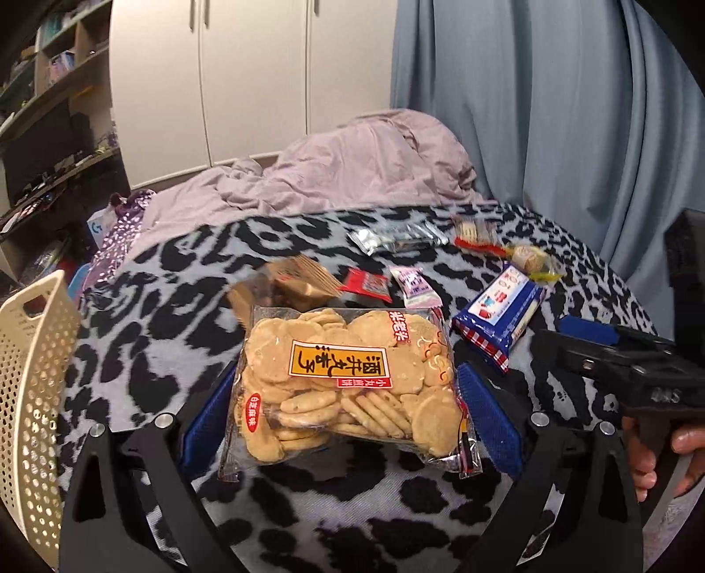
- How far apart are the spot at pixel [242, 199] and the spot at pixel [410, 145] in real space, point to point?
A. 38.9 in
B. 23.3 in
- B. 23.3 in
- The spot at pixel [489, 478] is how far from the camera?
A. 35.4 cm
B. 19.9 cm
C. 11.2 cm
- C. 11.2 cm
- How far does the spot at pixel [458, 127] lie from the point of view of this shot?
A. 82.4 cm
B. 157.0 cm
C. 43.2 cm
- A. 82.4 cm
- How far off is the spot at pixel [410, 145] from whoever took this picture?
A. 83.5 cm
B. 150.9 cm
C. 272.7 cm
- A. 83.5 cm
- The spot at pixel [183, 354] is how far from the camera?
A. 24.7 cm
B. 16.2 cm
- B. 16.2 cm
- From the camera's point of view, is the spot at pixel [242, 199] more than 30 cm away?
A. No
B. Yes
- B. Yes
